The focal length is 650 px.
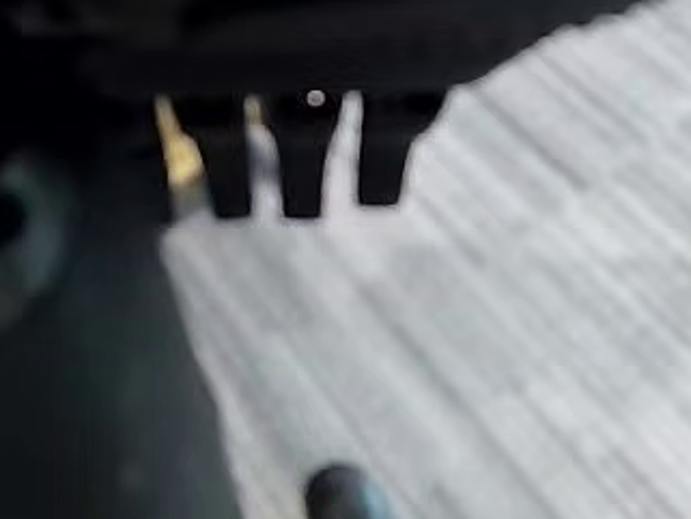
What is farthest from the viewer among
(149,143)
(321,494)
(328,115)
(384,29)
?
(321,494)

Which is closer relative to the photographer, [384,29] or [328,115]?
[384,29]

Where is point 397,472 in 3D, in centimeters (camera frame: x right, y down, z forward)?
(4.4, 18.4, 58.7)

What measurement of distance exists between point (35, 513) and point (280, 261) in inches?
22.49

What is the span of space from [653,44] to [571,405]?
369 millimetres

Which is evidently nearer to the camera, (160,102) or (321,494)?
(160,102)

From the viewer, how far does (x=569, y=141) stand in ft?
2.133

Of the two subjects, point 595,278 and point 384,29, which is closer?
point 384,29

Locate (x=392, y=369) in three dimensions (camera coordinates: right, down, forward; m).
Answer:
(0.042, 0.099, 0.610)

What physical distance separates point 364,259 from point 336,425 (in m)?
0.158

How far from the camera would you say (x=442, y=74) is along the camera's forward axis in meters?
0.070

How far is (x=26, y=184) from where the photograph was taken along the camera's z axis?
6.7 cm

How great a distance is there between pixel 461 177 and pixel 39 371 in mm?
604

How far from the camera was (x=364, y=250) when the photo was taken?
645 millimetres

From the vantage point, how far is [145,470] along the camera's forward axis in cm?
9.1

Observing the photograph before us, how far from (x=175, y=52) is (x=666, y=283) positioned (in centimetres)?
62.6

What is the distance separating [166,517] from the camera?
9.8 cm

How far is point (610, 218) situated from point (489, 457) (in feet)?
0.808

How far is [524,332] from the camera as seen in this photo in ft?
1.993

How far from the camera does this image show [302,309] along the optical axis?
0.637 meters

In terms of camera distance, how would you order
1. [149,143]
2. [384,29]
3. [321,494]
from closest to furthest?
[384,29]
[149,143]
[321,494]

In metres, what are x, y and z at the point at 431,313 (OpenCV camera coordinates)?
(0.079, 0.049, 0.620)

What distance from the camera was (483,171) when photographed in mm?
651
